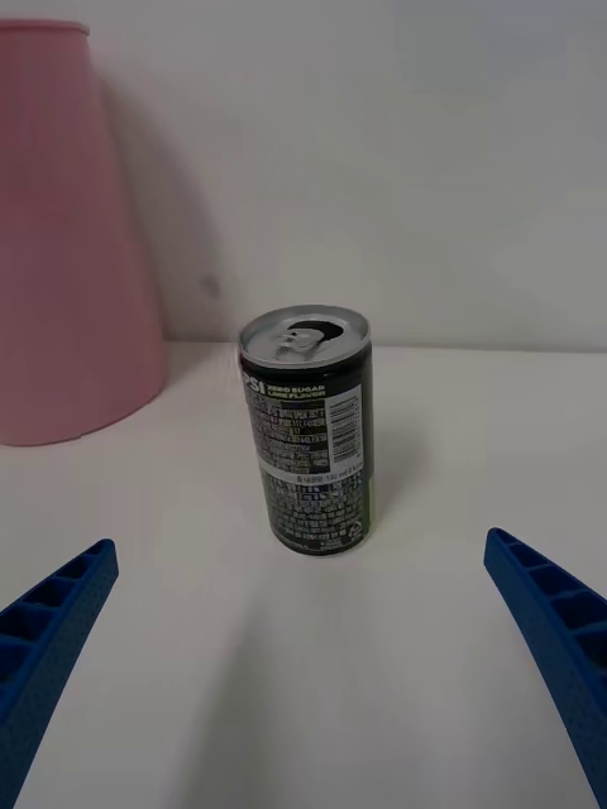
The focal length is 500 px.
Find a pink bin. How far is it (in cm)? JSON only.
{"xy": [68, 234], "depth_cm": 28.0}
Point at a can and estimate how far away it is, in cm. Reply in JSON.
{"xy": [305, 432], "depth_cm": 19.1}
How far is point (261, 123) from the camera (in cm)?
33.3
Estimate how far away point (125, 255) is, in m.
0.322
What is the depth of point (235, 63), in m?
0.317
